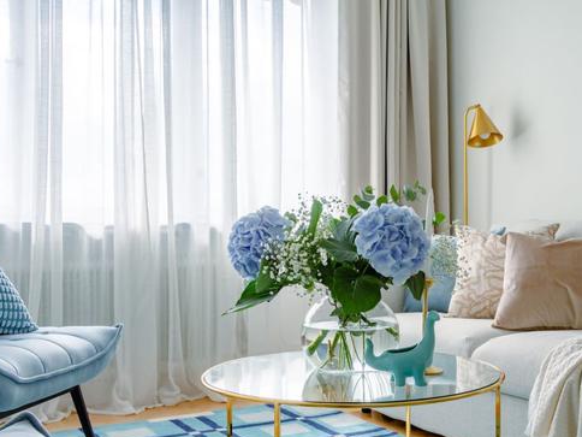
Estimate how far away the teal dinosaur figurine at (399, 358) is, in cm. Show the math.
Edge pixels: (364, 347), (434, 347)
True span ≈ 17.5 cm
Span in the image = 434 - 364 = 70 px
Focal length ≈ 820 px
Depth = focal length × true span / span in the image = 820 × 17.5 / 70 = 205.0 cm
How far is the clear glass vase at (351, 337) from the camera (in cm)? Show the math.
Edge pixels: (302, 333), (399, 333)
True span ≈ 24.8 cm
Span in the image = 399 - 302 = 97 px
Depth = focal length × true span / span in the image = 820 × 24.8 / 97 = 209.6 cm
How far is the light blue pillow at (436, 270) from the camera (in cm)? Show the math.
Edge pixels: (441, 234), (418, 312)
True span ≈ 21.1 cm
Span in the image = √((441 - 418)² + (312 - 234)²) = 81 px
Depth = focal length × true span / span in the image = 820 × 21.1 / 81 = 213.6 cm
